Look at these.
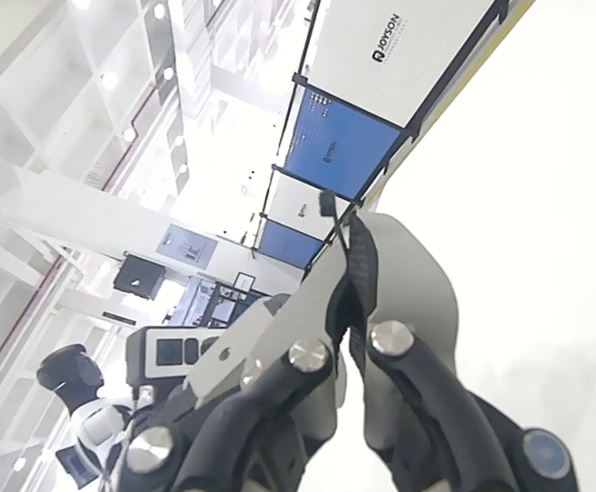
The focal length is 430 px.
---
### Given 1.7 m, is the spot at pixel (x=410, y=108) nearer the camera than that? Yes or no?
no

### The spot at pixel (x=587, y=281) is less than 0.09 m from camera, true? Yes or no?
no

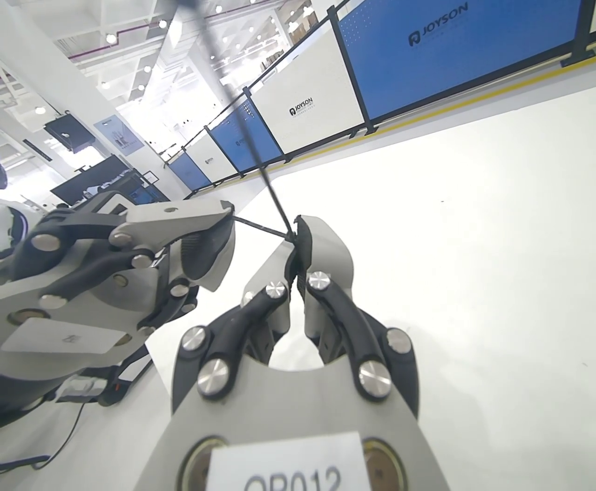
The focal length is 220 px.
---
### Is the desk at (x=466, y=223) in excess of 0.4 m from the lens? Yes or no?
no

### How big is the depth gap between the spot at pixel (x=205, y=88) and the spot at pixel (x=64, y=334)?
approximately 4.80 m

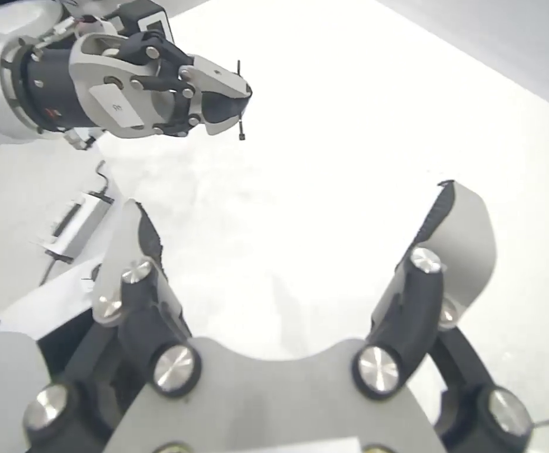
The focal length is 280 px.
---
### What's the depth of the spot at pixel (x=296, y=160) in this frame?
approximately 0.37 m

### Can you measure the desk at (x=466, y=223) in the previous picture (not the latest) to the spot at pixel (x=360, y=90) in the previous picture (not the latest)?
approximately 2.28 m

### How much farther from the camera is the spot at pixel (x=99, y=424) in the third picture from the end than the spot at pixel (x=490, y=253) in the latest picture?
1.44 m

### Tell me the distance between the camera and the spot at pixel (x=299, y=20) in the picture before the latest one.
approximately 4.35 m

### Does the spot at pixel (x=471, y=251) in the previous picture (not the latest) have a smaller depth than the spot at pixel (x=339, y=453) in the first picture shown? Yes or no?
yes

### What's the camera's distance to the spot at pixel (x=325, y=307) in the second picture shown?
approximately 0.08 m

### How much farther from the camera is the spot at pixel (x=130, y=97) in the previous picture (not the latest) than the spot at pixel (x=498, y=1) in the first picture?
2.44 m

